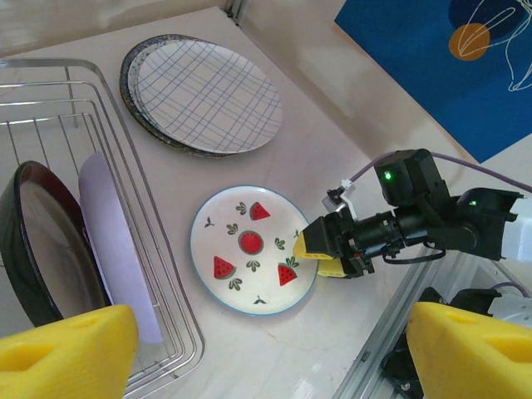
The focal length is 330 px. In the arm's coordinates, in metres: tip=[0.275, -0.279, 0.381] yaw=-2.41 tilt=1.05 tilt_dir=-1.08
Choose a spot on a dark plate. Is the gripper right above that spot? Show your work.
Dark plate: at (45, 294)
Where the gripper would land: (156, 379)
Error right in the image ≈ -0.096 m
Error up in the image ≈ 0.039 m
Image right, in the arm's axes = (cos(yaw), sin(yaw)) = (cos(-2.41), sin(-2.41)) = (-0.744, -0.668)
Image up, in the arm's axes = (-sin(yaw), cos(yaw)) = (0.668, -0.744)
Move = error right × image right + error up × image up = -0.096 × (-0.744, -0.668) + 0.039 × (0.668, -0.744) = (0.097, 0.035) m
Goal = tip + move = (0.275, -0.279) + (0.097, 0.035) = (0.372, -0.244) m
Distance to move = √(0.097² + 0.035²) = 0.103 m
Lined up (within 0.02 m)? 0.103 ≥ 0.02, so no
